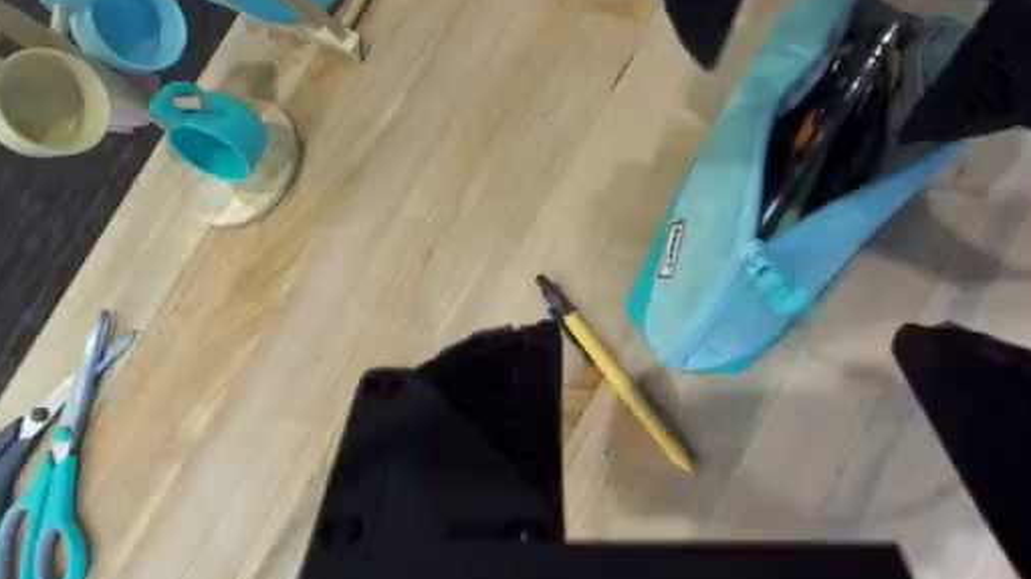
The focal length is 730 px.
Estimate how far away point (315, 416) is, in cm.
48.9
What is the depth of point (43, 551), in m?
0.513
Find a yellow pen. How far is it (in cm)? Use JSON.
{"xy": [626, 386], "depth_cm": 42.7}
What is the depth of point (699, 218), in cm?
37.6
